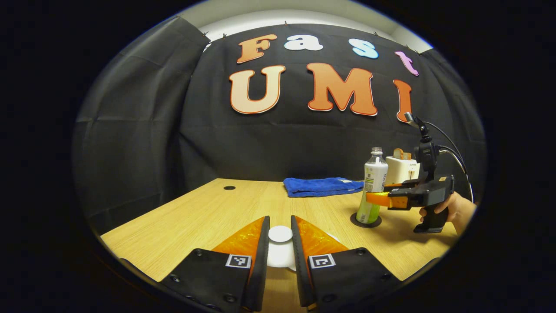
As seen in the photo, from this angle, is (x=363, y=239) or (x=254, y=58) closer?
(x=363, y=239)

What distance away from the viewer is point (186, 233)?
24.0 cm

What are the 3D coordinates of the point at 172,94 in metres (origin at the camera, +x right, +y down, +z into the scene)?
(-0.612, -0.416, 0.535)

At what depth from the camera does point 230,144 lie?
2.356 ft

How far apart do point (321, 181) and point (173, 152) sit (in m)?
0.826

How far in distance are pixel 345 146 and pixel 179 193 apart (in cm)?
98.9

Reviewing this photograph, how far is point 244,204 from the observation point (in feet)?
1.533

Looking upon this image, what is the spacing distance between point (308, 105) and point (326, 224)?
592 mm

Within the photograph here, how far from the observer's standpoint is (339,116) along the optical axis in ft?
2.036

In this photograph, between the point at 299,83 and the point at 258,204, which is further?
the point at 299,83

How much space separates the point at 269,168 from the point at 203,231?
0.498 m

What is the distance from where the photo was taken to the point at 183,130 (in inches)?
27.34

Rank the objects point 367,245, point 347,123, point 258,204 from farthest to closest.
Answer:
point 347,123 → point 258,204 → point 367,245

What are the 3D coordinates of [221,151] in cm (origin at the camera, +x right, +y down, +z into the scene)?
(-32.2, -4.5, 72.9)

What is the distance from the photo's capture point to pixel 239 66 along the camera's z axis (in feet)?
2.139

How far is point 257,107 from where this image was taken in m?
0.676

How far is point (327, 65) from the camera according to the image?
1.869ft
